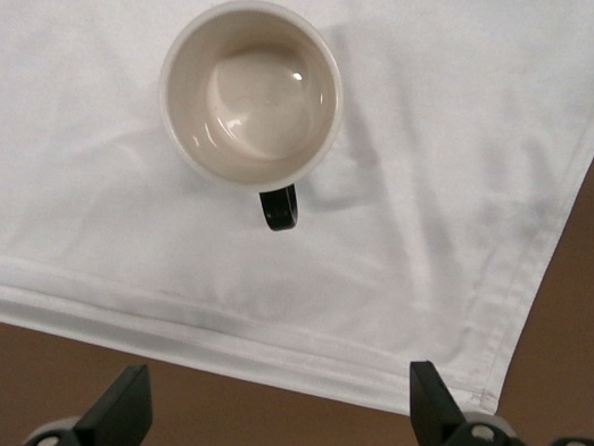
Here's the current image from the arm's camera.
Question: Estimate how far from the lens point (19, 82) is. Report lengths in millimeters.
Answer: Close to 284 mm.

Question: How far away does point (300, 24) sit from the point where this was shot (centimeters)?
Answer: The camera is 20.3 cm from point (300, 24).

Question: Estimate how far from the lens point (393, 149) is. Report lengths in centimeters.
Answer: It's roughly 28.6 cm from the lens.

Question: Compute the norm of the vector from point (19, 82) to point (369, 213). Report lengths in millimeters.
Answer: Somewhere around 243 mm.

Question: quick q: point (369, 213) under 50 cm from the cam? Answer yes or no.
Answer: Yes

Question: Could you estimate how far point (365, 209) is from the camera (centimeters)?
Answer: Depth: 29.7 cm.

